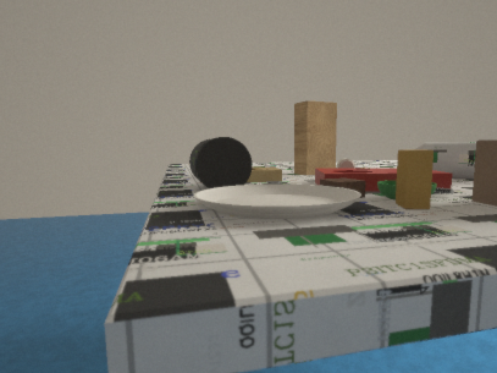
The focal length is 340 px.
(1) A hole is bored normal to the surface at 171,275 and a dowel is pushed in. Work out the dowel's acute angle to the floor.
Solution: 90°
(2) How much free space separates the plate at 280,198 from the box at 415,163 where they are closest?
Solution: 38 mm
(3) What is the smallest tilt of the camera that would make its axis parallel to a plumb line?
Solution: 84°
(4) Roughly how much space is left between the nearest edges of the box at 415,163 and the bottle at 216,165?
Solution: 173 mm
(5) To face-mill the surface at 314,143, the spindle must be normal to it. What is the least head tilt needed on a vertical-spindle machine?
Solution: 90°
